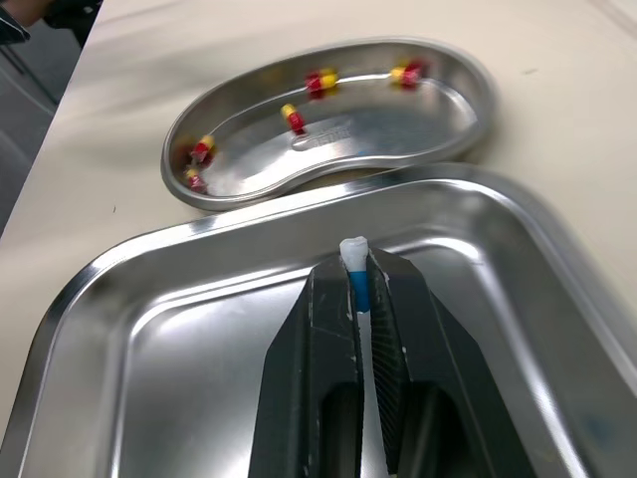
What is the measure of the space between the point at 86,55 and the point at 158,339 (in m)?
0.347

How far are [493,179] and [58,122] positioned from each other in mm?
328

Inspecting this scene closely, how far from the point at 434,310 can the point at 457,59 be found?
207mm

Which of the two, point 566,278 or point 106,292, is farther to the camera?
point 106,292

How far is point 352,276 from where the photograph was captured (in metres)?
0.093

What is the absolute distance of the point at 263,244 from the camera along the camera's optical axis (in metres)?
0.182

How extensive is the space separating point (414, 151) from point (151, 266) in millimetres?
152

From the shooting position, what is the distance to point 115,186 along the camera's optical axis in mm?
245

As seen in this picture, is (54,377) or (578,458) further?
(54,377)

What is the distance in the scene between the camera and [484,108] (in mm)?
208

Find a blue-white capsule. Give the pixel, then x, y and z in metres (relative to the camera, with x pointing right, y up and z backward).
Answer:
(353,248), at (0.009, -0.002, -0.098)

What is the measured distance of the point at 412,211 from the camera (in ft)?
0.588

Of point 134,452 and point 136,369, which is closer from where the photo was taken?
point 134,452

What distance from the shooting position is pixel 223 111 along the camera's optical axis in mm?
259

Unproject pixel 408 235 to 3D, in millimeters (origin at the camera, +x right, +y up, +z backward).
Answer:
(42, 2, -182)

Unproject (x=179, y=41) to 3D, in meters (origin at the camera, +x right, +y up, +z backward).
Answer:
(-0.131, 0.187, -0.364)

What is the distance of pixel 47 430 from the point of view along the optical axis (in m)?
0.144

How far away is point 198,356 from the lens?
0.169 m
